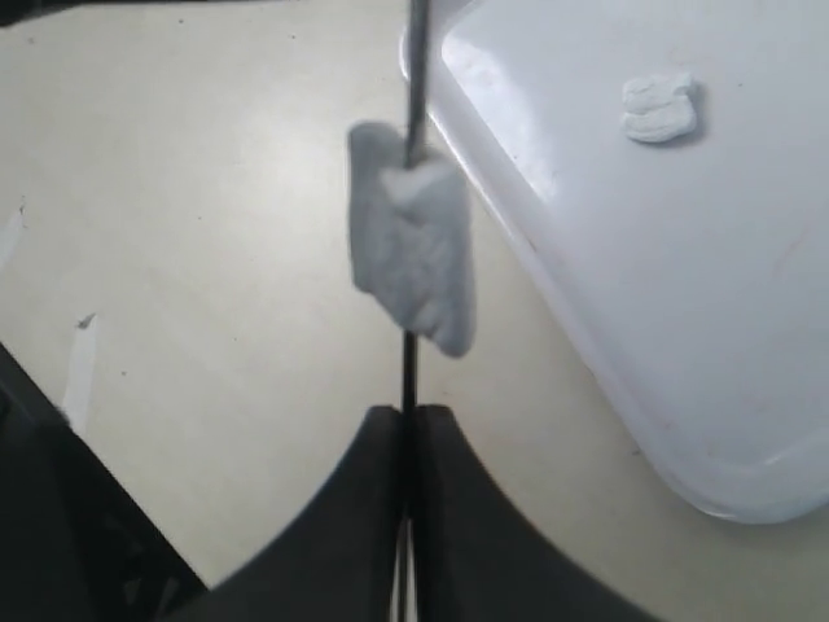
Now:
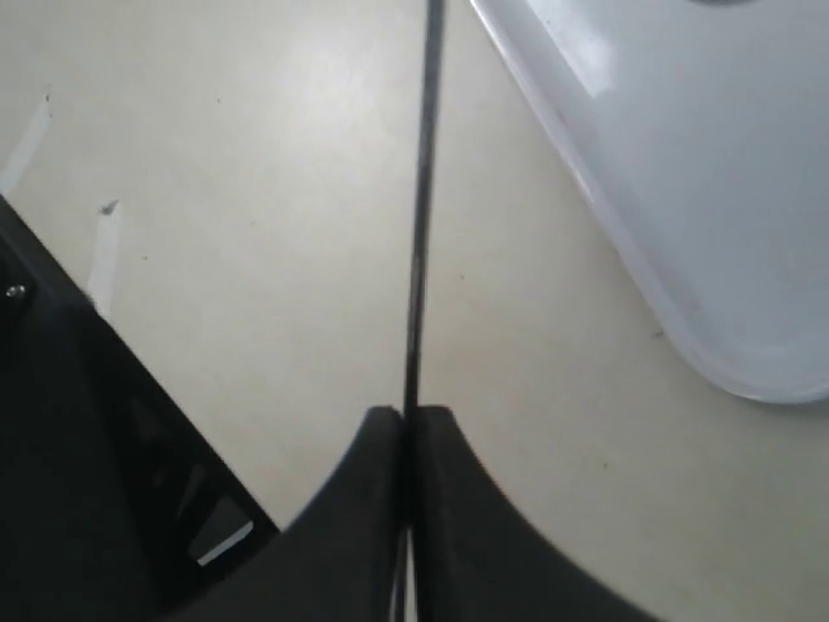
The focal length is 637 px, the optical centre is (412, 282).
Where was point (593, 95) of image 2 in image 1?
[559, 223]
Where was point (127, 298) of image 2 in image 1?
[104, 415]
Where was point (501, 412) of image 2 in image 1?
hidden
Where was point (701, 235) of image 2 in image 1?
[669, 359]
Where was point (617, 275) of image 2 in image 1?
[594, 396]
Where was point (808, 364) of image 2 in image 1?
[778, 486]
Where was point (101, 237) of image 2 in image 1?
[77, 352]
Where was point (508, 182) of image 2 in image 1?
[485, 304]
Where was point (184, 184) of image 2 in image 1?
[164, 300]
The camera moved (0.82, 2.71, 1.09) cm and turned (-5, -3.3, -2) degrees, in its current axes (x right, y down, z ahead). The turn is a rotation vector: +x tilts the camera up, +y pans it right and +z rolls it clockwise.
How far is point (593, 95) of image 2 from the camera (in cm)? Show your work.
In image 1: (559, 223)
Lens distortion: small
Corrected for the turn = (559, 223) rotated by (5, 3.3, 2) degrees = (603, 171)
Parallax in y = 171 - 95 = 76 px
Pixels from centre = 171 - 282 = -111 px
Depth = (focal length * move down - pixels from centre * move ahead) / parallax = (637 * 2.71 - (-111) * 1.09) / 76 = (1726.27 - (-120.99)) / 76 = 1847.26 / 76 = 24.3 cm
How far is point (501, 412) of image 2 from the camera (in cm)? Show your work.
In image 1: hidden, so can't triangulate
Depth by eye: about 24.4 cm
